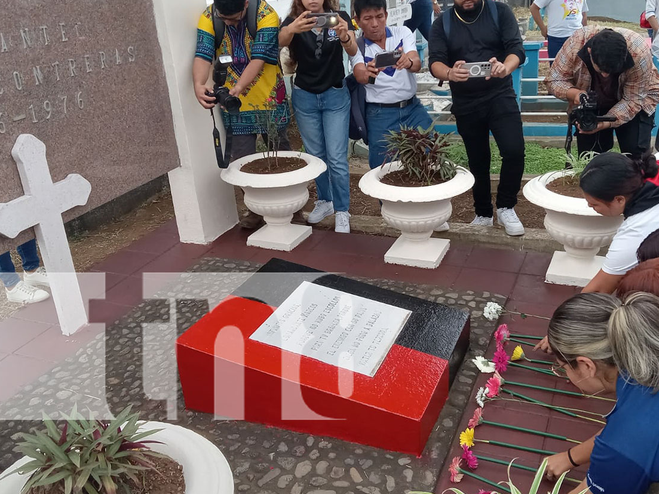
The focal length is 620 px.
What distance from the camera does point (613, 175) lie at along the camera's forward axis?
8.08 ft

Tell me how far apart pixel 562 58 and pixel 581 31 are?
181 mm

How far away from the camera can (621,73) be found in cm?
354

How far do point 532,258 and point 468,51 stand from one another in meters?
1.36

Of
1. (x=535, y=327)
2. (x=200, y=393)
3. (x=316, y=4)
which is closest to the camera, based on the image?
(x=200, y=393)

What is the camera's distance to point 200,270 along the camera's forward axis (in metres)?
4.09

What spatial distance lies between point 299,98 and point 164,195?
7.08 ft

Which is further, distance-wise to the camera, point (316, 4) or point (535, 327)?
point (316, 4)

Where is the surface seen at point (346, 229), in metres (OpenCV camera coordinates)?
(0.13, -0.13, 4.44)

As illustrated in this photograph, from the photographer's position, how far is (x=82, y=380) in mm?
3080

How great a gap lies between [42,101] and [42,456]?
211 centimetres

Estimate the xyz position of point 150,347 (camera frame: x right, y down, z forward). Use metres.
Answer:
(-0.93, 0.52, 3.27)

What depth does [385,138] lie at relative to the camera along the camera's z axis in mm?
4080

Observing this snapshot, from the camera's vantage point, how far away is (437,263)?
12.8ft

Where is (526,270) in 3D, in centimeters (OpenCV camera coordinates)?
(120, 15, 376)

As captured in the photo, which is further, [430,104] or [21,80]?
[430,104]

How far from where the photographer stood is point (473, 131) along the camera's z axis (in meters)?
3.99

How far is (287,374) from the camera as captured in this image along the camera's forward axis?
96.2 inches

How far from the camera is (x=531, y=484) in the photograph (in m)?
2.26

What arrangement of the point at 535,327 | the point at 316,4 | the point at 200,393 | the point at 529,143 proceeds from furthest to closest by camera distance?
the point at 529,143
the point at 316,4
the point at 535,327
the point at 200,393

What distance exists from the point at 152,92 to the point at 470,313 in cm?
239

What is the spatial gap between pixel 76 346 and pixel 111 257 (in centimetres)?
112

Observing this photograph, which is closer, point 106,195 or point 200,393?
point 200,393
